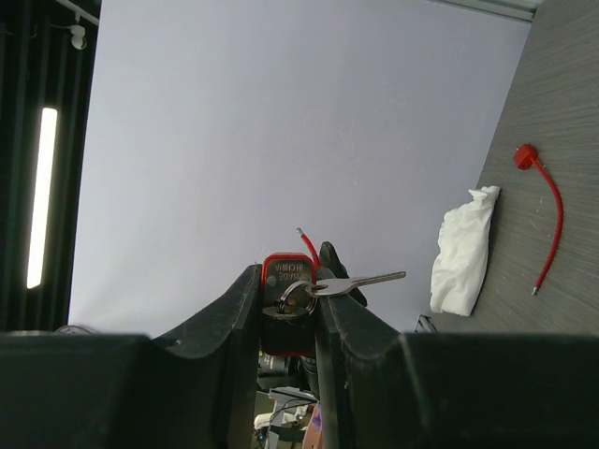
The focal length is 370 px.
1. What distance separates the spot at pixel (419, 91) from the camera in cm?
82.4 centimeters
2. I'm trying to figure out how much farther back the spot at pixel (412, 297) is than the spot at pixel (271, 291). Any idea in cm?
80.9 centimeters
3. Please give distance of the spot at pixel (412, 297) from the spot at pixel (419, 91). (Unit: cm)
49.7 centimeters
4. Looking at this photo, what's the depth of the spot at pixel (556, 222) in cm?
51.6 centimeters
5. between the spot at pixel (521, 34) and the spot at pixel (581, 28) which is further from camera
The spot at pixel (521, 34)
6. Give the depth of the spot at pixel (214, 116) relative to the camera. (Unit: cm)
85.4 centimeters
